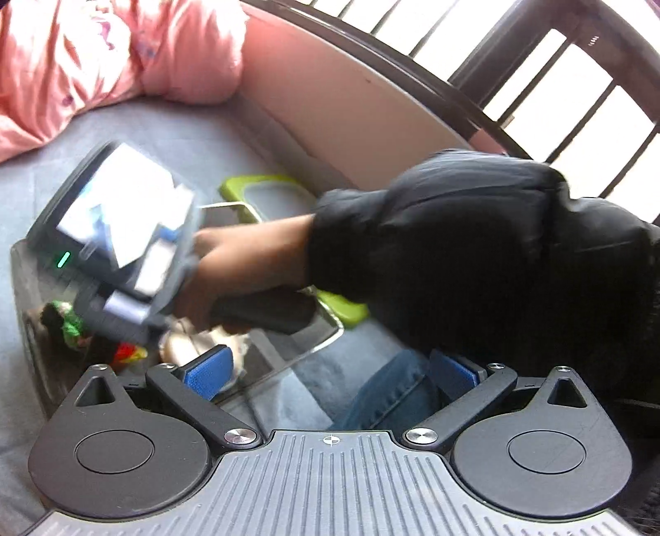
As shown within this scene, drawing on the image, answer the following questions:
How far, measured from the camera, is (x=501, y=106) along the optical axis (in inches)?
20.22

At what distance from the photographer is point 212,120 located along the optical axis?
2.380ft

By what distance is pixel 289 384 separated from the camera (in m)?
0.399

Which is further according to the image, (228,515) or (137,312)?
(137,312)

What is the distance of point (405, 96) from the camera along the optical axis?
0.566 m

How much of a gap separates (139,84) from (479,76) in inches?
32.08

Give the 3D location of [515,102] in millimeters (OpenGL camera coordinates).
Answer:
(391, 359, -484)

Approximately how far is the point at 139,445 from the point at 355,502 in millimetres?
48

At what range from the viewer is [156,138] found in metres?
0.562

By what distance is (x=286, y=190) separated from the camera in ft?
2.184

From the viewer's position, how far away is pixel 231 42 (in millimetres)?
567

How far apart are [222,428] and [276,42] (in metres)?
0.932

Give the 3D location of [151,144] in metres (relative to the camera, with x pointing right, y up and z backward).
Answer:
(-0.386, 0.280, -0.543)

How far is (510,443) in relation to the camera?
0.053 meters

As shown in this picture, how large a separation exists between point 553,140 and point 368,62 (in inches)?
18.03

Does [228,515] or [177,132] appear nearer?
[228,515]

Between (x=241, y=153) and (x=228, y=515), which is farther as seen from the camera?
(x=241, y=153)

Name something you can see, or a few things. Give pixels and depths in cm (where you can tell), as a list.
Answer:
- beige headboard (330, 111): 67.0 cm
- pink quilt (103, 54)
- lime-green box lid (256, 185): 61.7 cm
- toys (69, 325)
